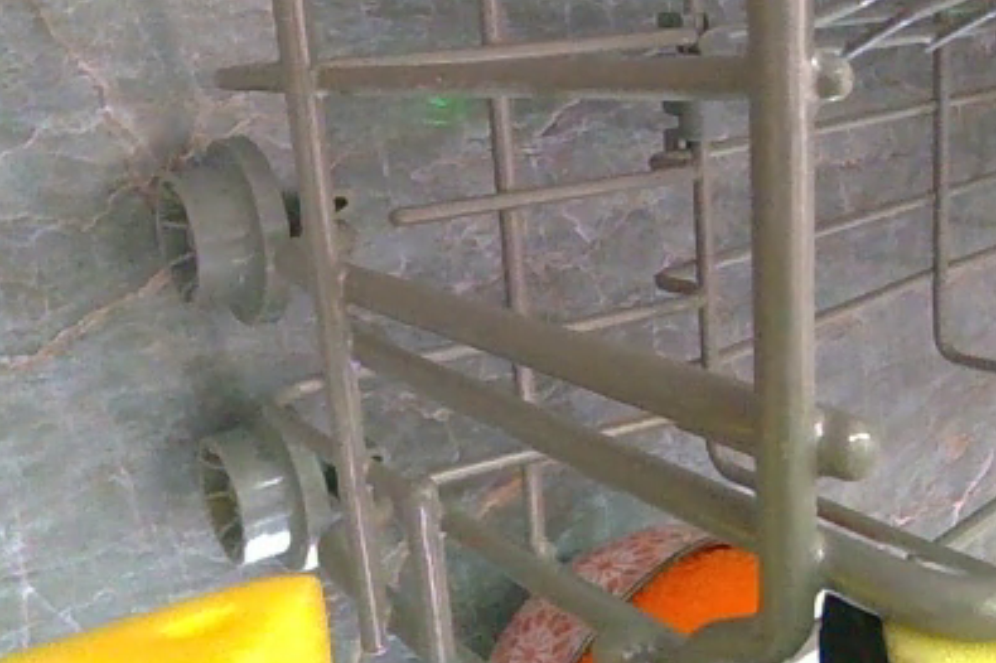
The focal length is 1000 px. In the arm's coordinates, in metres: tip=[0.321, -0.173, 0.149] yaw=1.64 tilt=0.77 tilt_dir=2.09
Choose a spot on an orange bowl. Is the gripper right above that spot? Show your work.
Orange bowl: at (687, 603)
Where the gripper would land: (127, 361)
Gap right in the picture ≈ 0.090 m
Gap up in the picture ≈ -0.057 m
Picture right, in the arm's axes = (cos(yaw), sin(yaw)) = (cos(1.64), sin(1.64)) = (-0.069, 0.998)
Picture up, in the arm's axes = (-sin(yaw), cos(yaw)) = (-0.998, -0.069)
Move = gap right * picture right + gap up * picture up = 0.090 * (-0.069, 0.998) + (-0.057) * (-0.998, -0.069) = (0.051, 0.094) m
Goal = tip + move = (0.321, -0.173) + (0.051, 0.094) = (0.372, -0.079) m
Distance to move = sqrt(0.051^2 + 0.094^2) = 0.107 m
Lined up (within 0.02 m)? 0.107 >= 0.02, so no
